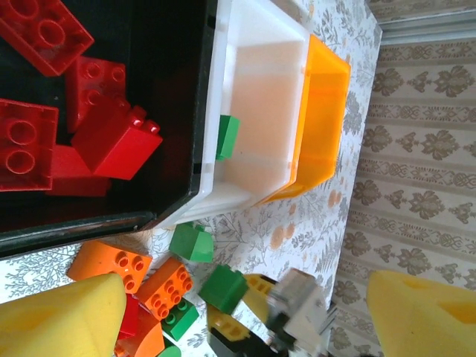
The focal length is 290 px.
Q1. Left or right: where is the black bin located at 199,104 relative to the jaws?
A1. Left.

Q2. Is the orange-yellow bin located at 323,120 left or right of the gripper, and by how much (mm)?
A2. 105 mm right.

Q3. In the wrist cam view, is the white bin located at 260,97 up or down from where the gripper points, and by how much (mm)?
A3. 18 mm up.

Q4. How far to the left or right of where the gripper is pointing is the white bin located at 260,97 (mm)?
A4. 17 mm right.

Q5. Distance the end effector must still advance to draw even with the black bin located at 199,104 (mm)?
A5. Roughly 111 mm.

